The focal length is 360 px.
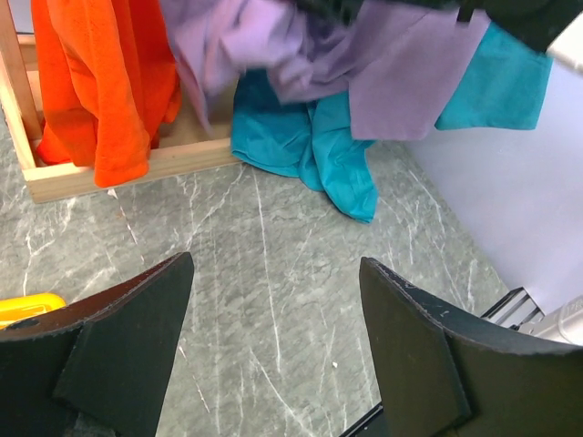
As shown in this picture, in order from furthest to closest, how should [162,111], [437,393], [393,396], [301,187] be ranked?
[301,187], [162,111], [393,396], [437,393]

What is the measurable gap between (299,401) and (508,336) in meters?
0.429

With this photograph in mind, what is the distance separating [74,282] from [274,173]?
336 millimetres

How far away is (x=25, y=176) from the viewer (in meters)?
0.399

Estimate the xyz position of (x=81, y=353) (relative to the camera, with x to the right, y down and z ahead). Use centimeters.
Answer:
(-4.2, 2.7, 7.2)

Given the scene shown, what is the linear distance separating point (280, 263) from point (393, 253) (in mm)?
220

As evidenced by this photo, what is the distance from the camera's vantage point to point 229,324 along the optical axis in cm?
45.9

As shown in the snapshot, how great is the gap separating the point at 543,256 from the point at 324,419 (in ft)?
1.688

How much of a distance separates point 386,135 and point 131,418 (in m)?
0.465

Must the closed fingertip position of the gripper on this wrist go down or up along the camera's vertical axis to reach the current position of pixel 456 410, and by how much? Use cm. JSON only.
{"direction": "down", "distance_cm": 1.7}

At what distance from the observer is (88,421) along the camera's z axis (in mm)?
77

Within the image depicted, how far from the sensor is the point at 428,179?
769mm

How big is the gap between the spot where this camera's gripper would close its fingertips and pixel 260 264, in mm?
372

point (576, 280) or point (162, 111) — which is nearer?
point (162, 111)

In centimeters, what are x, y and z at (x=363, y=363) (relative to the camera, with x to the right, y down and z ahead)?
(10.5, 20.3, 50.4)

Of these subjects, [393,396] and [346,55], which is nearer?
[393,396]

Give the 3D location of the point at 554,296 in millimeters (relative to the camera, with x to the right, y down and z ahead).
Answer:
(504, 144, 673)

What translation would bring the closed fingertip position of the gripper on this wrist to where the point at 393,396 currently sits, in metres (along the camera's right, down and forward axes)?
(0.035, 0.033, -0.048)

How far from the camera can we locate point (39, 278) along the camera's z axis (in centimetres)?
40.2

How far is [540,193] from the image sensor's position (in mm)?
632

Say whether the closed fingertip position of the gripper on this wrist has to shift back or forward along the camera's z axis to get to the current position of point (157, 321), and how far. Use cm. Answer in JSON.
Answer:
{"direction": "back", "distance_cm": 3.9}

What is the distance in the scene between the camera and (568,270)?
0.635 metres

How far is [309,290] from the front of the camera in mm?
526

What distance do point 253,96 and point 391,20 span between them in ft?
0.808

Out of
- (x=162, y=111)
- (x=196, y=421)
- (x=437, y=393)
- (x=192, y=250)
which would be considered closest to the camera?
(x=437, y=393)

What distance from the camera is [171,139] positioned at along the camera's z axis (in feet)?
1.819

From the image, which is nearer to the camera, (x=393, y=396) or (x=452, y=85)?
(x=393, y=396)
